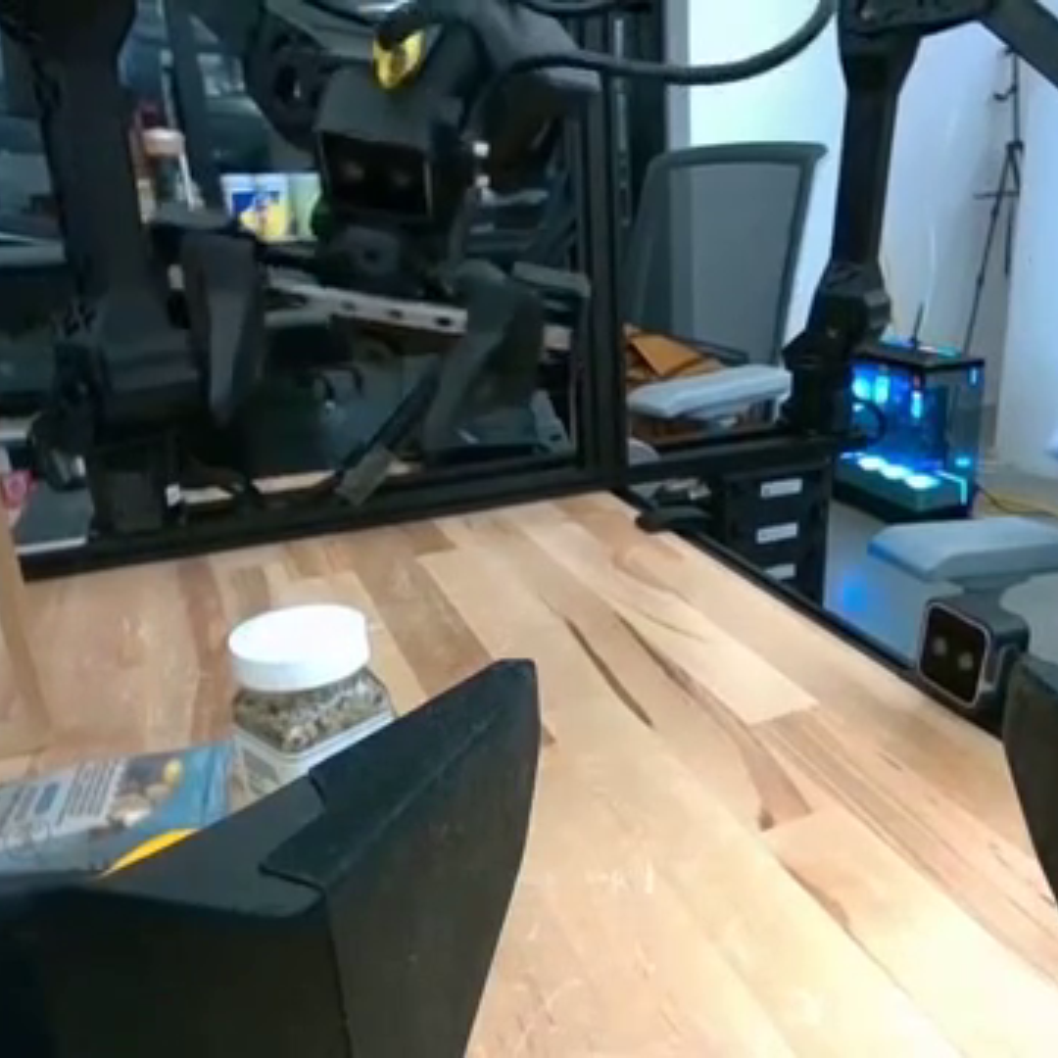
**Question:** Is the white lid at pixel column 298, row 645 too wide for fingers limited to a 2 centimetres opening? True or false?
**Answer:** True.

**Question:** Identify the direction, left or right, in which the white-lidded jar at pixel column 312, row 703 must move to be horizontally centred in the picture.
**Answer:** right

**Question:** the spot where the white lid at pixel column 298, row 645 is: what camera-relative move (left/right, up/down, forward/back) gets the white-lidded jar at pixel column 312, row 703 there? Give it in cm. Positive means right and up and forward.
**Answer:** (-0.5, 1.9, 0.1)

